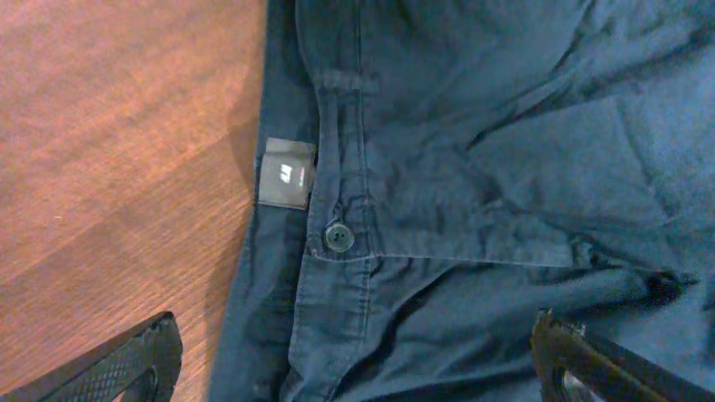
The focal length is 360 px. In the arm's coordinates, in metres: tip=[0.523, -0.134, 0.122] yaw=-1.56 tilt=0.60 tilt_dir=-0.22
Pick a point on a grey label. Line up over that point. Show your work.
Grey label: pixel (284, 174)
Where the gripper would land: (324, 284)
Gap right in the picture ≈ -0.025 m
Gap up in the picture ≈ 0.064 m
Picture right, in the arm's axes = (cos(yaw), sin(yaw)) = (cos(-1.56), sin(-1.56)) = (0.011, -1.000)
Picture up, in the arm's axes = (-sin(yaw), cos(yaw)) = (1.000, 0.011)
Move = gap right * picture right + gap up * picture up = -0.025 * (0.011, -1.000) + 0.064 * (1.000, 0.011) = (0.064, 0.026) m
Goal = tip + move = (0.523, -0.134) + (0.064, 0.026) = (0.587, -0.108) m
Distance to move = sqrt(0.064^2 + 0.026^2) = 0.069 m
Lined up to begin with (within 0.02 m)? 0.069 >= 0.02, so no
